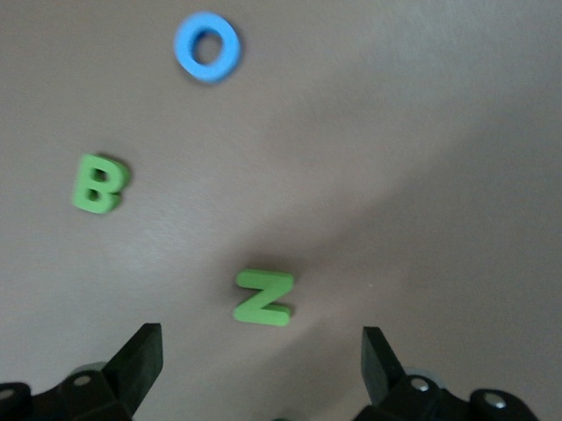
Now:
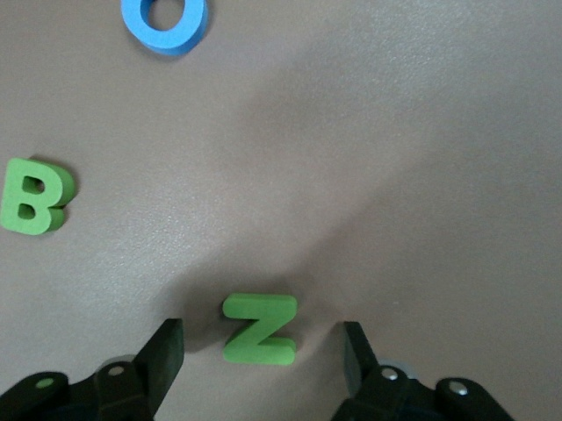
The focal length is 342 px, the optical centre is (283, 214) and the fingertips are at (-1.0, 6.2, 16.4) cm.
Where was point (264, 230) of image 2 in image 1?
[273, 221]
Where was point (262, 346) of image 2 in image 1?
[264, 310]
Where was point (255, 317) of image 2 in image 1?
[260, 288]
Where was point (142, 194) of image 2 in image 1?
[180, 187]
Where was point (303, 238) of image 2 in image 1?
[306, 229]
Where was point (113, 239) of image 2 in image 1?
[155, 220]
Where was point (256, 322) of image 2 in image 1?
[261, 292]
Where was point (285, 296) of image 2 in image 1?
[285, 274]
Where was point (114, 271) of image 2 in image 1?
[154, 245]
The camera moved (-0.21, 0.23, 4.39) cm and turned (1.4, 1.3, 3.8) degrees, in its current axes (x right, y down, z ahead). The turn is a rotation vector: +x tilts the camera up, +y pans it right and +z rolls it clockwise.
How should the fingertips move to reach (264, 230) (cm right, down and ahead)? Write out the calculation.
Match in image 1: (273, 221)
Lens distortion: small
With the camera's turn undone = (273, 221) rotated by (-1.4, -1.3, -3.8) degrees = (266, 230)
Disparity in x = 266 - 264 = 2 px, too small to triangulate
Depth by eye ≈ 14.9 cm
Right of the camera = (x - centre x) × depth / focal length = (264 - 283) × 14.9 / 342 = -0.8 cm
Down from the camera = (y - centre y) × depth / focal length = (230 - 214) × 14.9 / 342 = 0.7 cm
From the fingertips = (right, down, depth) - fingertips = (-0.8, 0.7, 14.9) - (-1.0, 6.2, 16.4) = (0.2, -5.5, -1.5) cm
Between the fingers? no
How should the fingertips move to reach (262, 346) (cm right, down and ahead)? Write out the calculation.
Match in image 1: (264, 310)
Lens distortion: small
With the camera's turn undone = (264, 310) rotated by (-1.4, -1.3, -3.8) degrees = (263, 321)
Disparity in y = 321 - 346 = -25 px
Pixels from centre = 321 - 214 = 107 px
Depth = (focal length × move down - pixels from centre × move ahead) / disparity = (342 × 0.23 - 107 × 4.39) / (-25) = (78.66 - 469.73) / (-25) = -391.07 / (-25) = 15.6 cm
Right of the camera = (x - centre x) × depth / focal length = (262 - 283) × 15.6 / 342 = -1.0 cm
Down from the camera = (y - centre y) × depth / focal length = (346 - 214) × 15.6 / 342 = 6.0 cm
From the fingertips = (right, down, depth) - fingertips = (-1.0, 6.0, 15.6) - (-1.0, 6.2, 16.4) = (0.0, -0.2, -0.8) cm
Between the fingers? yes
